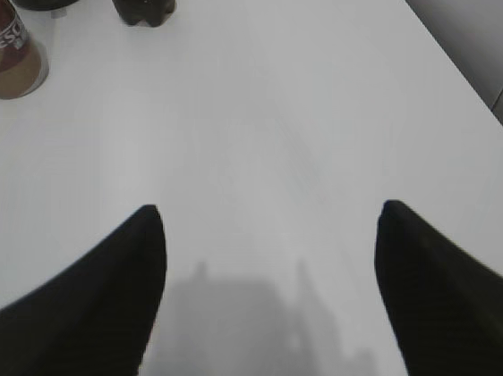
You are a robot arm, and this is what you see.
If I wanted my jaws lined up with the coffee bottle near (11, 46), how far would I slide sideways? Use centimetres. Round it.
left 19
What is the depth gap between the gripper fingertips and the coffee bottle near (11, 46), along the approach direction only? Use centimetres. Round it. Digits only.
23
